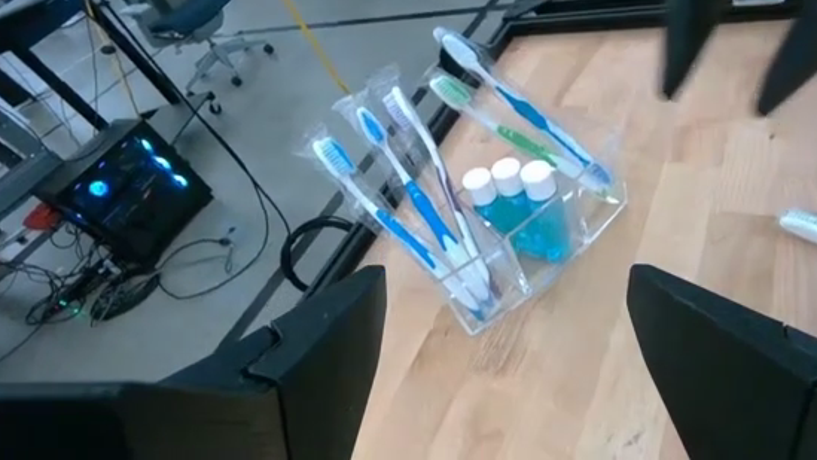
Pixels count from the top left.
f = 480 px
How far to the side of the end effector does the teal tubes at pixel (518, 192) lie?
Something like 1.3 inches right.
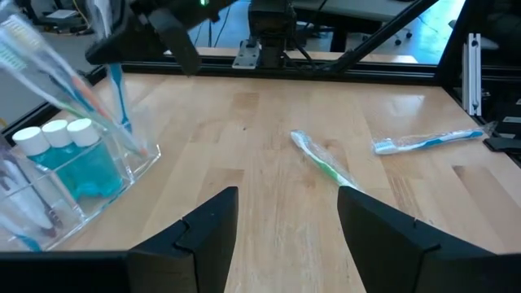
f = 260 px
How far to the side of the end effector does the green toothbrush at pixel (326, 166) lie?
Something like 2.9 inches right.
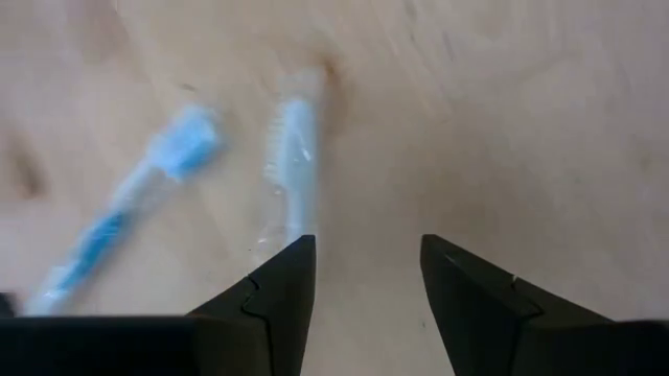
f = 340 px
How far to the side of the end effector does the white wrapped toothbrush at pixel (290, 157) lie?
Something like 1.1 inches left.
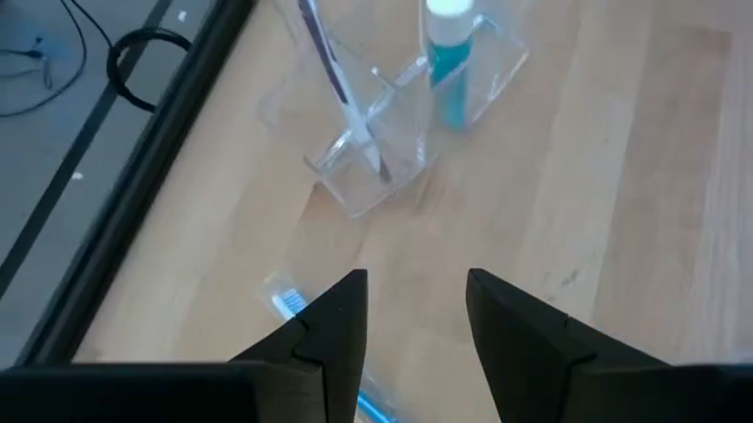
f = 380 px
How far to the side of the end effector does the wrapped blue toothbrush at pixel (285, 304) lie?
Something like 2.6 inches left.
